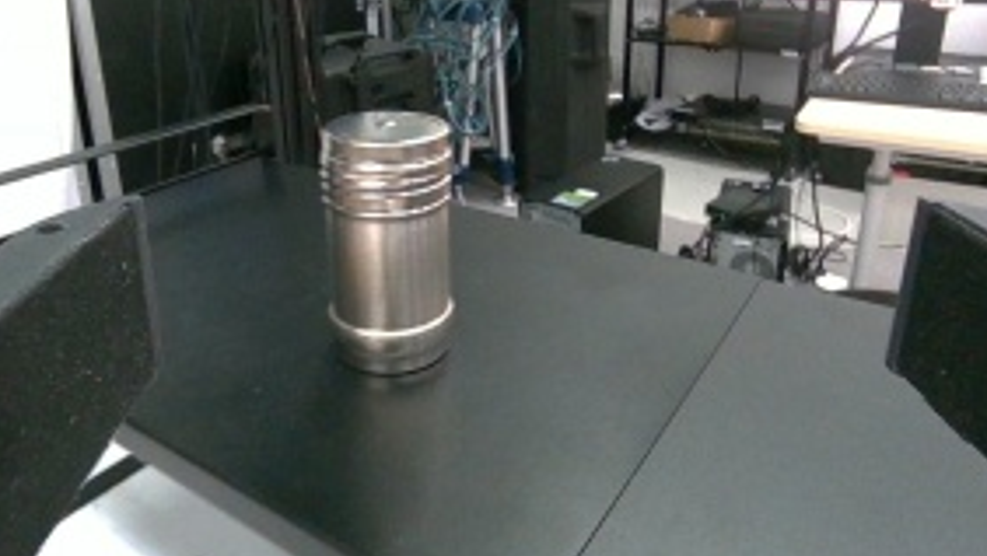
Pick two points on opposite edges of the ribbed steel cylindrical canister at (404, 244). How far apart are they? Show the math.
True size ≈ 3.8 cm
Edge pixels: (330, 244), (449, 244)
Size in the image = 449 − 330 = 119 px
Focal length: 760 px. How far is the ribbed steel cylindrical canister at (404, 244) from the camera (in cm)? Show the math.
Distance = focal length × true size ÷ size in the image = 760 × 3.8 ÷ 119 = 24.3 cm
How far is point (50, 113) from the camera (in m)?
1.732
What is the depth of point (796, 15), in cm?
274.1
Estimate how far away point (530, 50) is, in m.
2.470
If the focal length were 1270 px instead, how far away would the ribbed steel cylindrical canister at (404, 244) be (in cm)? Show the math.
Distance = focal length × true size ÷ size in the image = 1270 × 3.8 ÷ 119 = 40.6 cm
